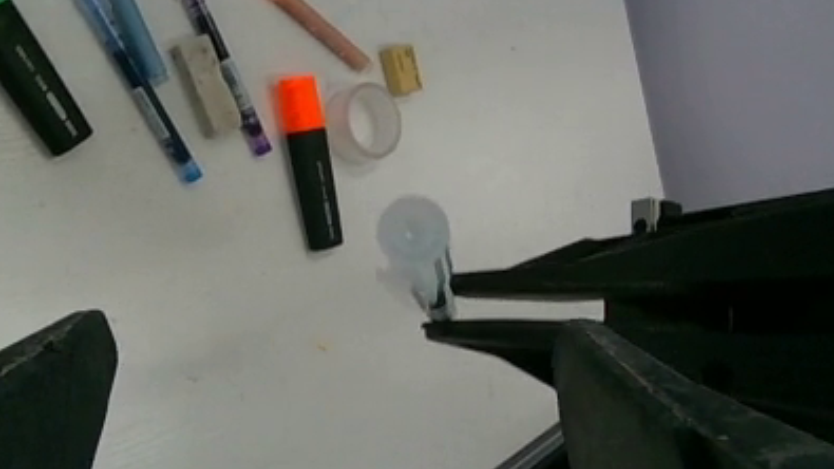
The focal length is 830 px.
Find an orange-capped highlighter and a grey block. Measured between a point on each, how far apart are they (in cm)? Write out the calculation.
Orange-capped highlighter: pixel (309, 159), depth ≈ 50.0 cm
Grey block: pixel (203, 91), depth ≈ 45.7 cm
Gap in the image plane ≈ 6.5 cm
Depth gap = 50.0 - 45.7 = 4.3 cm
Straight-line distance = √(gap in the image plane² + depth gap²) = √(6.5² + 4.3²) = 7.8 cm
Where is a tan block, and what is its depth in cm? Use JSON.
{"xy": [397, 70], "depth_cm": 56.0}
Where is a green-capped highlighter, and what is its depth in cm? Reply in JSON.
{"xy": [7, 43], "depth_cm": 38.1}
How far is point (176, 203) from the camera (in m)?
0.45
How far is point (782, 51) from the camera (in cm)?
75.1
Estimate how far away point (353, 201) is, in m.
0.54
